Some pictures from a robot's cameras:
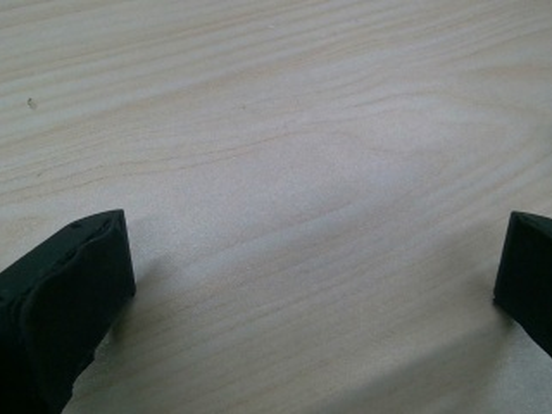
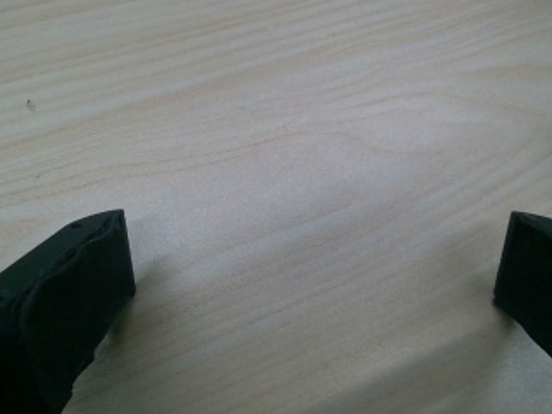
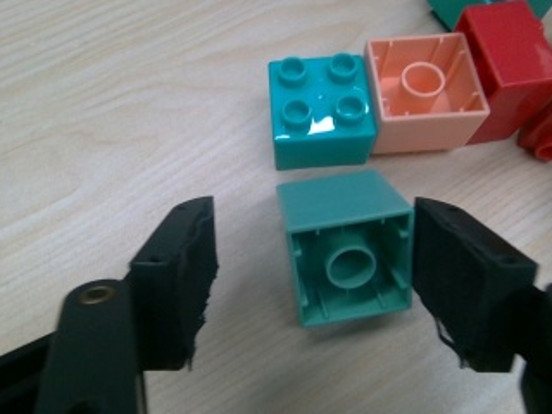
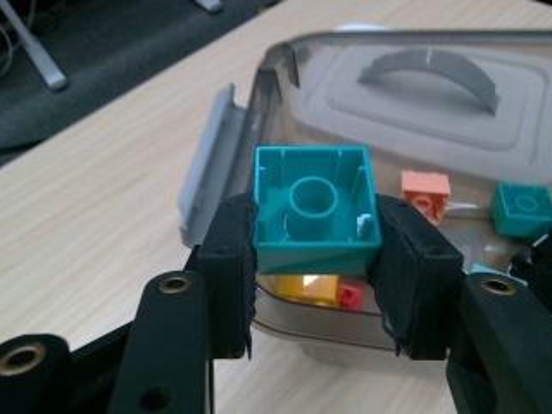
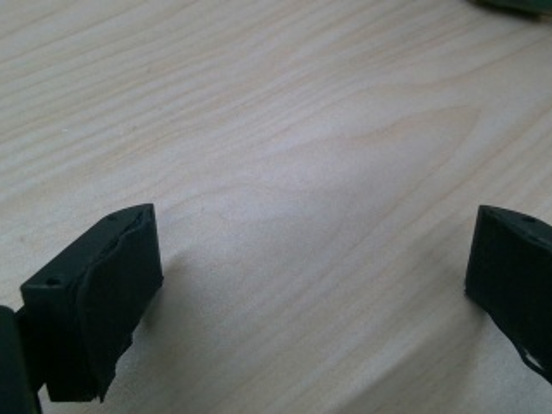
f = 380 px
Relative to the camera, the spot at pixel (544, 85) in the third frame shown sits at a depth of 4.1in.
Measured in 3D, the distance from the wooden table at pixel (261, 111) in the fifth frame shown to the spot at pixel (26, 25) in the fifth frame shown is 4.2in.
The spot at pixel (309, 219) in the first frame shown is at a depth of 4.1in.
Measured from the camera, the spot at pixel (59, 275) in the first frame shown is 2.4in away.
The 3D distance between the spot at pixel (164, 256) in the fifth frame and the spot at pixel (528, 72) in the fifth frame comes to 5.6in.
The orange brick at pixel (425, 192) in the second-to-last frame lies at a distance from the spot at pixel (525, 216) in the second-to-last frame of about 2.6in.
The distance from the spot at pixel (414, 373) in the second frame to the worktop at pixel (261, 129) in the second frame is 3.1in.
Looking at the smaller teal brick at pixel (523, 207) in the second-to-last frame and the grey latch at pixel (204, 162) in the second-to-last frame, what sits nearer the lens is the grey latch.
